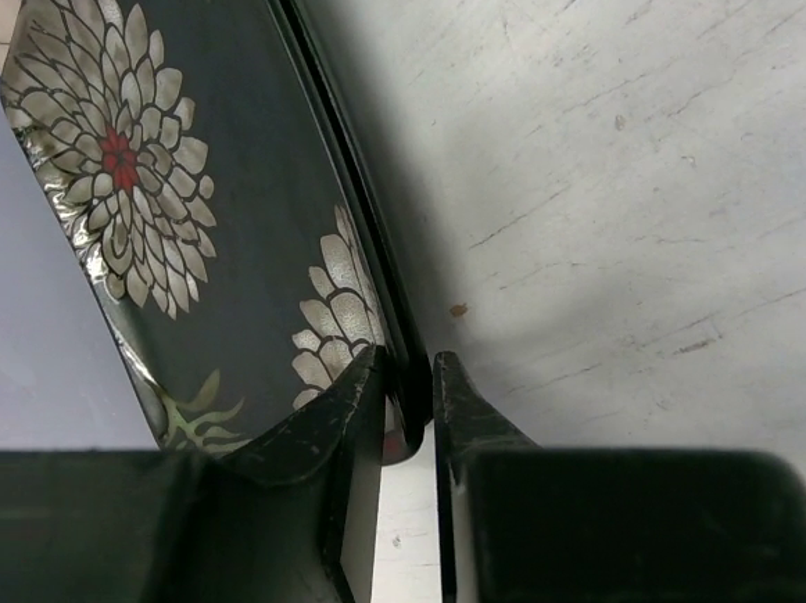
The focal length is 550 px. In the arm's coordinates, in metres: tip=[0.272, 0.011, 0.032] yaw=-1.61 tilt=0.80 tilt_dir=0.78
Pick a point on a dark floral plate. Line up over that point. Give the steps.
Dark floral plate: at (179, 129)
Where the gripper would land: (463, 333)
Error right in the image ≈ -0.107 m
Error up in the image ≈ 0.057 m
Image right, in the arm's axes = (cos(yaw), sin(yaw)) = (cos(-1.61), sin(-1.61)) = (-0.039, -0.999)
Image up, in the arm's axes = (-sin(yaw), cos(yaw)) = (0.999, -0.039)
Move = error right × image right + error up × image up = -0.107 × (-0.039, -0.999) + 0.057 × (0.999, -0.039) = (0.061, 0.105) m
Goal = tip + move = (0.272, 0.011) + (0.061, 0.105) = (0.333, 0.116) m
Distance to move = √(0.061² + 0.105²) = 0.121 m
Lined up before moving (within 0.02 m)? 0.121 ≥ 0.02, so no
